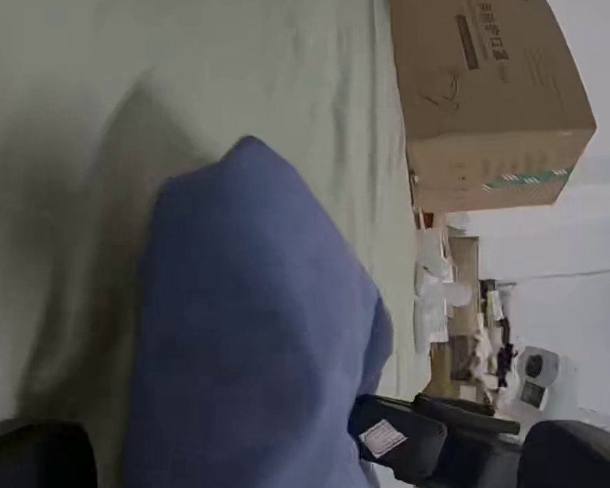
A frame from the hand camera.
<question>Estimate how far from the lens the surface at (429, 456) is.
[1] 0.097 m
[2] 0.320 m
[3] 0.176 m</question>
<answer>3</answer>
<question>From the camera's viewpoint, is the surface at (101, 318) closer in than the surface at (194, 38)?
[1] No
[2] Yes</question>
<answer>2</answer>
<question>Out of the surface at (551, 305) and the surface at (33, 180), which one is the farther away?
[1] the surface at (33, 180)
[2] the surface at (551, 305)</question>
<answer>2</answer>
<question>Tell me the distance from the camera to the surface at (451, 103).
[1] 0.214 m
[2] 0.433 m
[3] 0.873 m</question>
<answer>3</answer>
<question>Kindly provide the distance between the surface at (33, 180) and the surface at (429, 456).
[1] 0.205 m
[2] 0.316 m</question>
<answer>1</answer>
